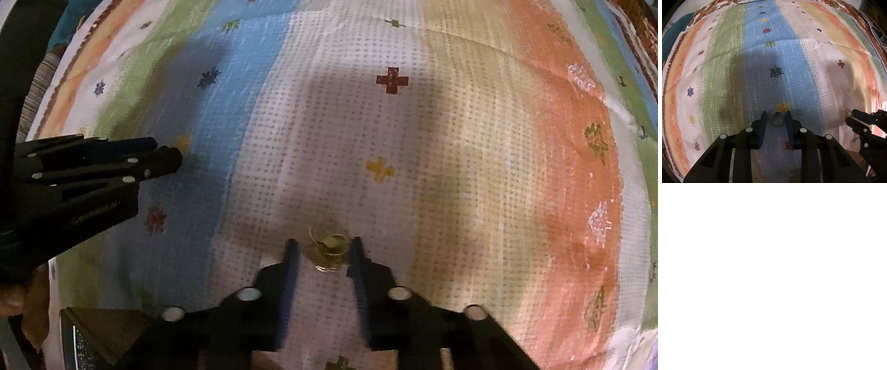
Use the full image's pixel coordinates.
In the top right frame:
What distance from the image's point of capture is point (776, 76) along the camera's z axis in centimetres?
13.5

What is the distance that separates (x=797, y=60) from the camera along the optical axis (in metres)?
0.141

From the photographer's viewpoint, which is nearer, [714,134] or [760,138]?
[760,138]

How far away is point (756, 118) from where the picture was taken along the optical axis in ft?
0.390

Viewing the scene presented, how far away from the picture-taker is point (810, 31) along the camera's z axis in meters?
0.162

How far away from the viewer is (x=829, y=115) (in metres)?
0.121

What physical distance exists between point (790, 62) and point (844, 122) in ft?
0.496

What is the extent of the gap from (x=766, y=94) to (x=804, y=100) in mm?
59

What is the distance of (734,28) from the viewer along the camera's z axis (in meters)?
0.165

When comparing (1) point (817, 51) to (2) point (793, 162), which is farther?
(1) point (817, 51)

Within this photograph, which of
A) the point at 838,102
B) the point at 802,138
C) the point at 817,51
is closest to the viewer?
the point at 802,138

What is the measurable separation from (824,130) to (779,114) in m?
0.080

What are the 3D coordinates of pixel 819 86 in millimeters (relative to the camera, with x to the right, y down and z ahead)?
(72, -11, 131)

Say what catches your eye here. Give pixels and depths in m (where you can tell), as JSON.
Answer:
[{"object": "plain silver ring", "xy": [778, 118]}, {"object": "striped cloth", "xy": [802, 70], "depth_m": 0.137}]

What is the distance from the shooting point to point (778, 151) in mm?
107

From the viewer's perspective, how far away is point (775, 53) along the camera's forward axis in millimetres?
144

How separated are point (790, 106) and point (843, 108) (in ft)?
0.345

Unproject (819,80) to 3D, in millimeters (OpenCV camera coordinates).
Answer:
(74, -21, 133)
